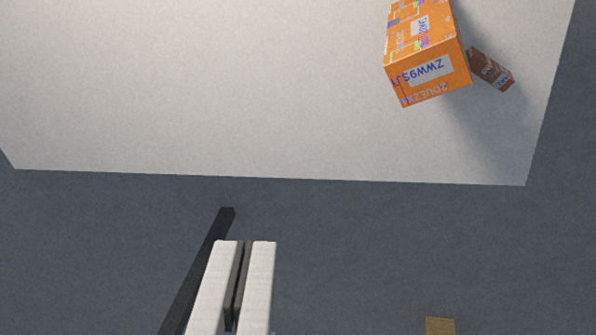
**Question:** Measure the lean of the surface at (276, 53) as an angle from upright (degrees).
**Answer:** 90

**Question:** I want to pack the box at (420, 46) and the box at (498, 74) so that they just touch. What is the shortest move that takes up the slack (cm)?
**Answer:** 5

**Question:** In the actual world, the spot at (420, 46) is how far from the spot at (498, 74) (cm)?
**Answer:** 23

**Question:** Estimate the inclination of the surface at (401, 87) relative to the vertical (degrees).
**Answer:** 90

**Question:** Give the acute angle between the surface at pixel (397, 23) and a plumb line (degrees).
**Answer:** 0

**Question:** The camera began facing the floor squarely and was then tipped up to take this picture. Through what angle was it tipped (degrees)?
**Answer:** 41

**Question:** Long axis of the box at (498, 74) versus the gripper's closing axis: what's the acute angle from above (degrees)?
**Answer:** 27

